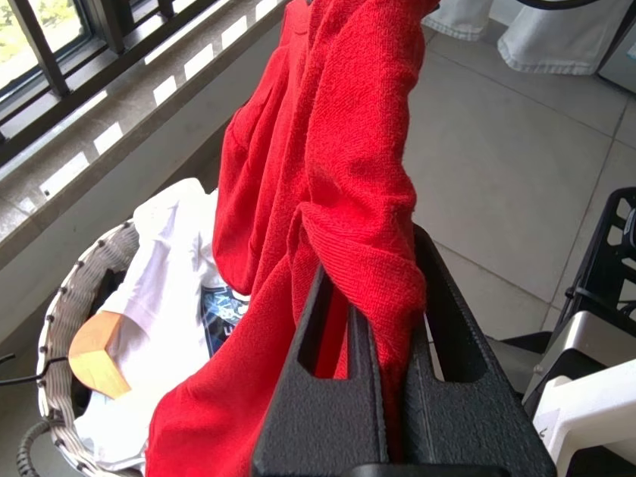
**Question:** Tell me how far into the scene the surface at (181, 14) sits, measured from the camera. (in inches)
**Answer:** 38.1 in, roughly.

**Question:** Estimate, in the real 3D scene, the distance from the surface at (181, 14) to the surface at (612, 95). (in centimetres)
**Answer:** I'd say 126.9 cm.

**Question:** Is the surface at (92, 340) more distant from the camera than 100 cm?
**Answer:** no

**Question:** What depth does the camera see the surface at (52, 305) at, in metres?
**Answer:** Roughly 0.636 m from the viewpoint.

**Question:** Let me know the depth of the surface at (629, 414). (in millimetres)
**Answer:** I'd estimate 367 mm.

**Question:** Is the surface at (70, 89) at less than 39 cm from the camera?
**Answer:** no

